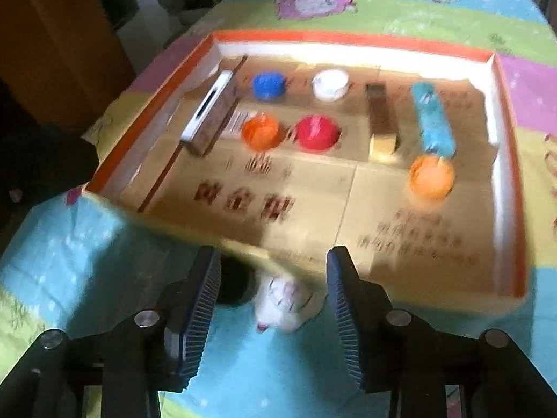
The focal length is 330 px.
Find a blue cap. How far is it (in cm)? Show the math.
Position in the image: (268, 85)
Edges: (252, 88), (284, 83)
Apparent size = √((284 − 252)² + (88 − 83)²) = 32 px
Physical size ≈ 3.0 cm
Distance from the camera = focal length × physical size / apparent size = 330 × 3.0 / 32 = 30.9 cm
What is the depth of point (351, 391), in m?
0.141
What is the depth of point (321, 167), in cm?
23.4
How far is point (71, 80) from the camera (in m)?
0.306
